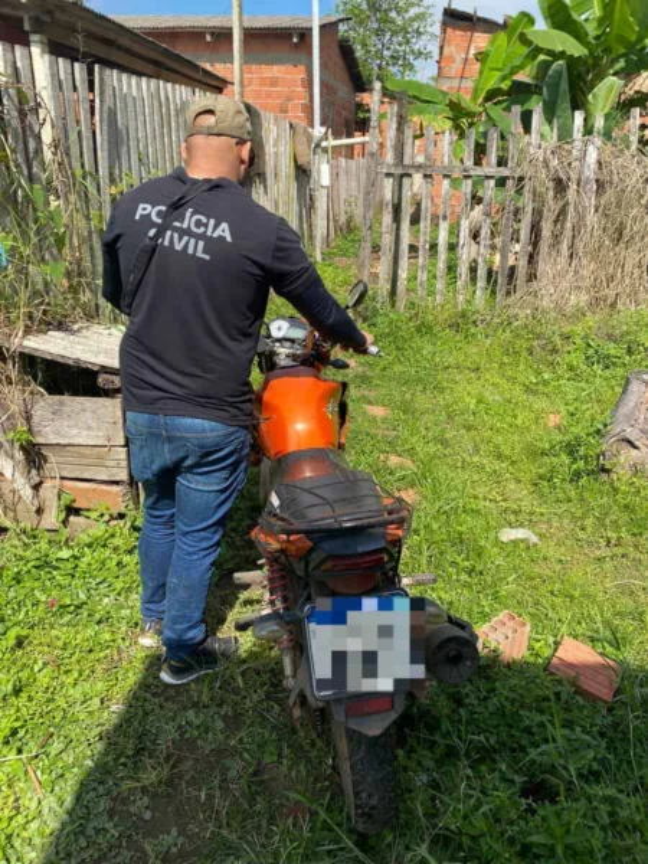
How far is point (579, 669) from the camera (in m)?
2.682
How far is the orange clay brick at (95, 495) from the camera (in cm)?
355.5
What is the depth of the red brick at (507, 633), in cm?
282.8
